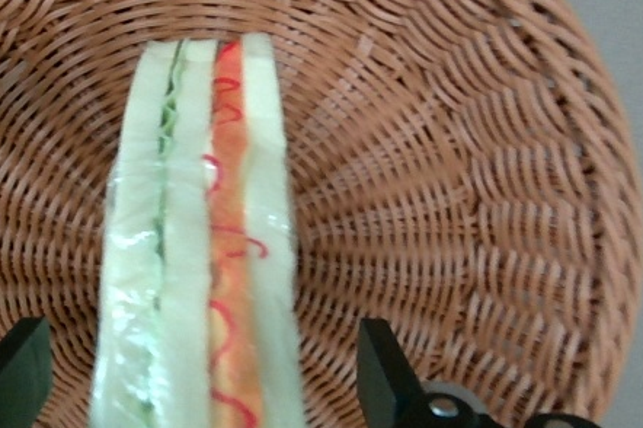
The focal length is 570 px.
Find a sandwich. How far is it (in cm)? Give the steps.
Location: (202, 274)
Opposite edges: (102, 262), (296, 262)
Apparent size = 296 − 102 = 194 px
Physical size ≈ 5.1 cm
Depth = focal length × physical size / apparent size = 570 × 5.1 / 194 = 15.0 cm
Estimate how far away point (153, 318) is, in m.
0.134
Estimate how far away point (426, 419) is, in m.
0.103
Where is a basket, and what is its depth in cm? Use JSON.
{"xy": [479, 115], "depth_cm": 20.9}
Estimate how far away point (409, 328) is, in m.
0.236
